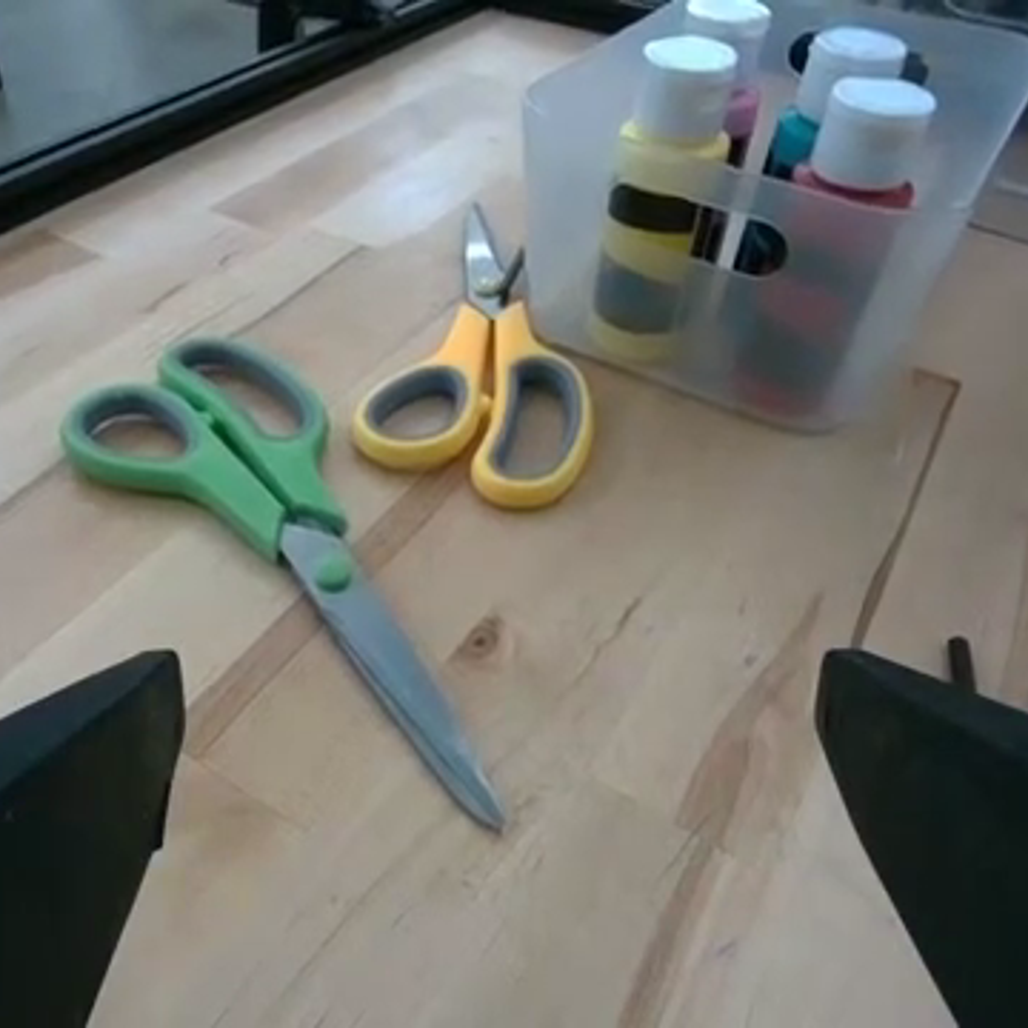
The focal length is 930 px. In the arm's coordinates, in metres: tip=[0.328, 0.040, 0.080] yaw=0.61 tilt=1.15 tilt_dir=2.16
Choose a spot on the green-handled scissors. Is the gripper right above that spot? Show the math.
Green-handled scissors: pixel (238, 469)
Going straight down, the gripper lands at: (453, 1000)
Error right in the image ~ -0.061 m
Error up in the image ~ 0.144 m
Image right, in the arm's axes = (cos(yaw), sin(yaw)) = (cos(0.61), sin(0.61)) = (0.820, 0.573)
Image up, in the arm's axes = (-sin(yaw), cos(yaw)) = (-0.573, 0.820)
Move = error right * image right + error up * image up = -0.061 * (0.820, 0.573) + 0.144 * (-0.573, 0.820) = (-0.133, 0.083) m
Target = tip + move = (0.328, 0.040) + (-0.133, 0.083) = (0.195, 0.123) m
Distance to move = sqrt((-0.133)**2 + 0.083**2) = 0.157 m
Lined up (within 0.02 m)? 0.157 >= 0.02, so no
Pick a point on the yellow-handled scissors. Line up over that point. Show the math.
Yellow-handled scissors: pixel (492, 332)
Going straight down, the gripper lands at: (453, 1000)
Error right in the image ~ 0.019 m
Error up in the image ~ 0.225 m
Image right, in the arm's axes = (cos(yaw), sin(yaw)) = (cos(0.61), sin(0.61)) = (0.820, 0.573)
Image up, in the arm's axes = (-sin(yaw), cos(yaw)) = (-0.573, 0.820)
Move = error right * image right + error up * image up = 0.019 * (0.820, 0.573) + 0.225 * (-0.573, 0.820) = (-0.113, 0.195) m
Target = tip + move = (0.328, 0.040) + (-0.113, 0.195) = (0.215, 0.235) m
Distance to move = sqrt((-0.113)**2 + 0.195**2) = 0.225 m
Lined up before the move (within 0.02 m)? 0.225 >= 0.02, so no
